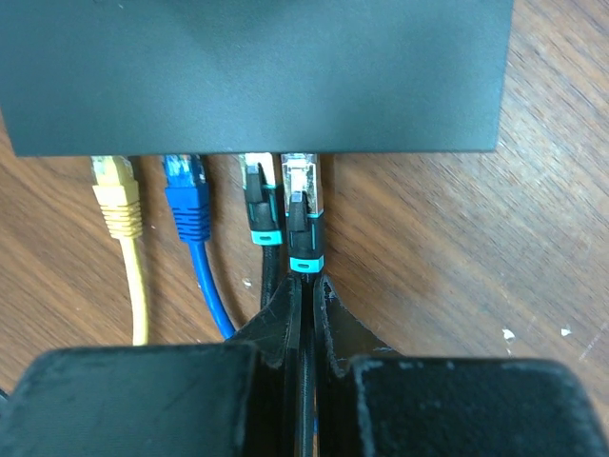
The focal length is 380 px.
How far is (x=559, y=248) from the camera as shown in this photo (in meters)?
0.13

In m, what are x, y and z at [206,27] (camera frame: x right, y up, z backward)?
(-0.030, 0.059, -0.106)

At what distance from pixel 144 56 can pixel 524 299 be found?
0.500 ft

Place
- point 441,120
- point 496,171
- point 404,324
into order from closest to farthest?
point 441,120 < point 496,171 < point 404,324

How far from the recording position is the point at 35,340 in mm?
200

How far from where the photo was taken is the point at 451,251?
136mm

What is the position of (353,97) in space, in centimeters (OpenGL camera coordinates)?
(1.2, 3.8, -10.5)

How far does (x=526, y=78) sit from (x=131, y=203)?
14.4 cm

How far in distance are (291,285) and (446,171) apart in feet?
0.21

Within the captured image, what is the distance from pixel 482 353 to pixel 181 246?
0.431 feet

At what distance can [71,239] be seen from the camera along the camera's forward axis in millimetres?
170

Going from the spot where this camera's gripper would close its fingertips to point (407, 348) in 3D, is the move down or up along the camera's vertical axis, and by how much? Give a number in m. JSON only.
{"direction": "down", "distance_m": 0.029}

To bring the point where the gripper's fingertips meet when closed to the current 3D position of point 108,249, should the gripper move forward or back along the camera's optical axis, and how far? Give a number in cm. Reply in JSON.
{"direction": "forward", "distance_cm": 1.9}

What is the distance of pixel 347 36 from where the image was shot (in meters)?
0.10

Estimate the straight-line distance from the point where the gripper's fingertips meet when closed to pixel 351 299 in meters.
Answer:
0.02

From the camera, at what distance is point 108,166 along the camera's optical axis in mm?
137

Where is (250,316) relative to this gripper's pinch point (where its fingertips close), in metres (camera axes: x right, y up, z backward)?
(-0.026, -0.018, -0.015)

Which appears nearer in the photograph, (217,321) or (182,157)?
(182,157)

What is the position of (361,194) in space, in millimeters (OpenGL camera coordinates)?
(18, 14, -136)

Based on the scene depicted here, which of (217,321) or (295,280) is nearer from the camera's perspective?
(295,280)

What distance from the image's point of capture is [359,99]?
10.5cm

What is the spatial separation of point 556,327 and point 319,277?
0.299 ft

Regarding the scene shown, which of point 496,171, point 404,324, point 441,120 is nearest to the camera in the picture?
point 441,120

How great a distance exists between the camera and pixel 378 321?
0.500 feet

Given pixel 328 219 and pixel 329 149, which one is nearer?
pixel 329 149

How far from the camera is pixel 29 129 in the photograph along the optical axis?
0.12 meters

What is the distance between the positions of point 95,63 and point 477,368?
0.434 ft
